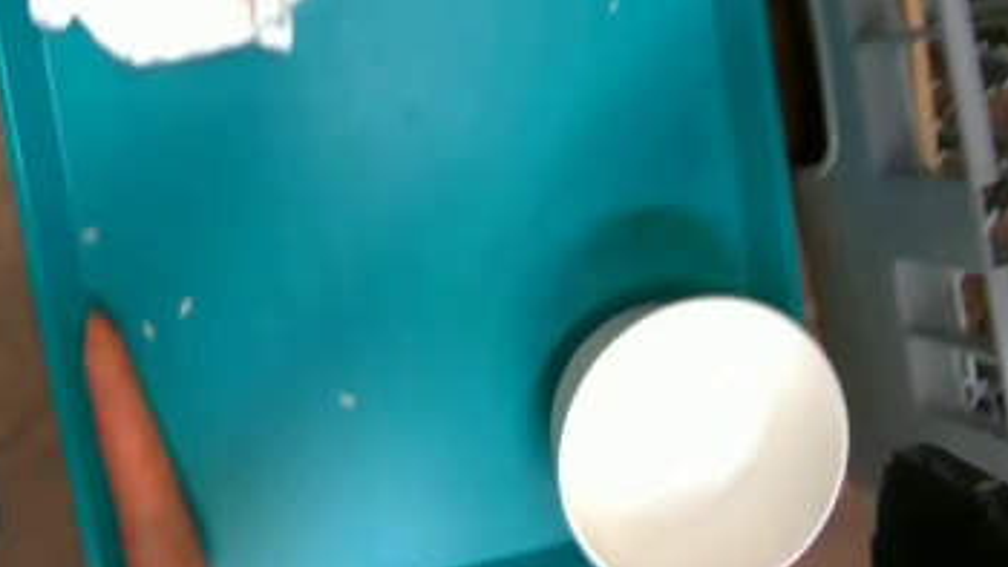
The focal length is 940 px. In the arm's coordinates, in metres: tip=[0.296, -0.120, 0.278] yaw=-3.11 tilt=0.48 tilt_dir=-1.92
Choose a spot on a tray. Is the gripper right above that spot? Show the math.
Tray: pixel (355, 217)
Where the gripper would land: (299, 223)
Offset right in the picture ~ 0.022 m
Offset up in the picture ~ 0.002 m
Picture right, in the arm's axes = (cos(yaw), sin(yaw)) = (cos(-3.11), sin(-3.11)) = (-1.000, -0.032)
Picture up, in the arm's axes = (-sin(yaw), cos(yaw)) = (0.032, -1.000)
Move = offset right * picture right + offset up * picture up = 0.022 * (-1.000, -0.032) + 0.002 * (0.032, -1.000) = (-0.022, -0.003) m
Goal = tip + move = (0.296, -0.120) + (-0.022, -0.003) = (0.274, -0.123) m
Distance to move = sqrt((-0.022)**2 + (-0.003)**2) = 0.022 m
Lined up (within 0.02 m)? 0.022 >= 0.02, so no
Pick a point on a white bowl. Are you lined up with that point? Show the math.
White bowl: pixel (701, 433)
Where the gripper would land: (299, 223)
Offset right in the picture ~ 0.152 m
Offset up in the picture ~ -0.077 m
Picture right, in the arm's axes = (cos(yaw), sin(yaw)) = (cos(-3.11), sin(-3.11)) = (-1.000, -0.032)
Picture up, in the arm's axes = (-sin(yaw), cos(yaw)) = (0.032, -1.000)
Move = offset right * picture right + offset up * picture up = 0.152 * (-1.000, -0.032) + (-0.077) * (0.032, -1.000) = (-0.154, 0.072) m
Goal = tip + move = (0.296, -0.120) + (-0.154, 0.072) = (0.142, -0.048) m
Distance to move = sqrt((-0.154)**2 + 0.072**2) = 0.170 m
Lined up (within 0.02 m)? 0.170 >= 0.02, so no
